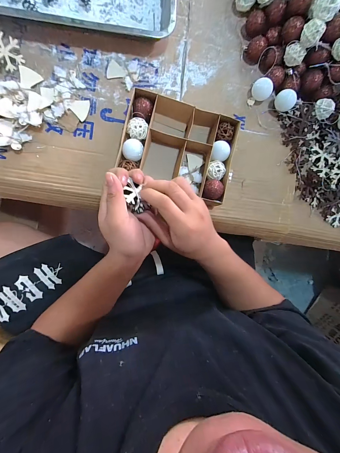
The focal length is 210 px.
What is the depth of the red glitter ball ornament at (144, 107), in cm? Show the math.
Endpoints: (146, 97), (139, 117)
Actual size: about 3.9 cm
Size in pixels = sqrt((146 - 139)^2 + (117 - 97)^2) = 21 px
Depth = focal length * actual size / size in pixels = 210 * 3.9 / 21 = 39.0 cm
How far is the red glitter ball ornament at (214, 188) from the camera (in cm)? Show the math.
Endpoints: (203, 190), (224, 190)
Actual size: about 3.9 cm
Size in pixels = 224 - 203 = 21 px
Depth = focal length * actual size / size in pixels = 210 * 3.9 / 21 = 39.0 cm
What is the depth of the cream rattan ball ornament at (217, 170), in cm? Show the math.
Endpoints: (216, 160), (216, 180)
Actual size: about 3.9 cm
Size in pixels = 180 - 160 = 20 px
Depth = focal length * actual size / size in pixels = 210 * 3.9 / 20 = 41.0 cm
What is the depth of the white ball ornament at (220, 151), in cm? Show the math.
Endpoints: (221, 140), (221, 162)
Actual size: about 4.3 cm
Size in pixels = 162 - 140 = 22 px
Depth = focal length * actual size / size in pixels = 210 * 4.3 / 22 = 41.0 cm
